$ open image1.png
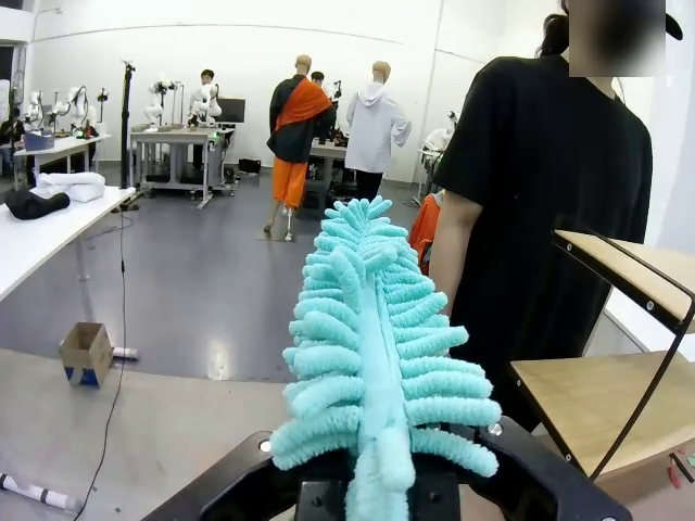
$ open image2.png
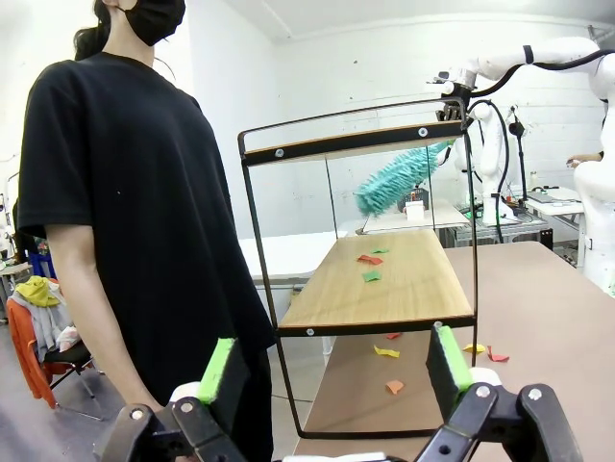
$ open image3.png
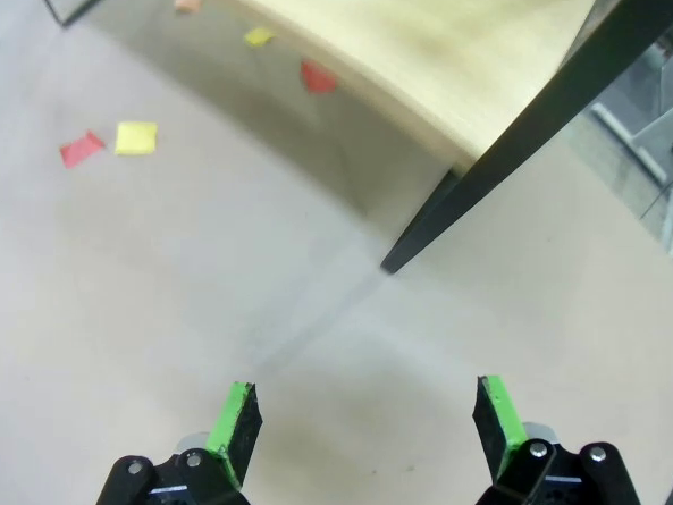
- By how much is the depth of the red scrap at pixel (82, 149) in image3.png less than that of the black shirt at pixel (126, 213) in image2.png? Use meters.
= 0.09
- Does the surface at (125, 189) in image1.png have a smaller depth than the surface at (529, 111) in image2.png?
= yes
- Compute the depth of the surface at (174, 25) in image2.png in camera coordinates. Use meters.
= 0.46
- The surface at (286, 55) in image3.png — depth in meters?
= 0.32
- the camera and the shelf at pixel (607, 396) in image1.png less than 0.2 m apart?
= no
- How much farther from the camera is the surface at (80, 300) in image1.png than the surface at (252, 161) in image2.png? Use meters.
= 1.86
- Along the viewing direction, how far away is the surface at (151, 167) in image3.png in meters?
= 0.30
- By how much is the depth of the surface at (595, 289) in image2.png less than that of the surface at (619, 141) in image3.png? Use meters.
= 0.68
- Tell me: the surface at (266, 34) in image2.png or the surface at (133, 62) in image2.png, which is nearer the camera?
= surface at (133, 62) in image2.png
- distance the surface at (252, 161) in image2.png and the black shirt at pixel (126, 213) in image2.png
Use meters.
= 0.19
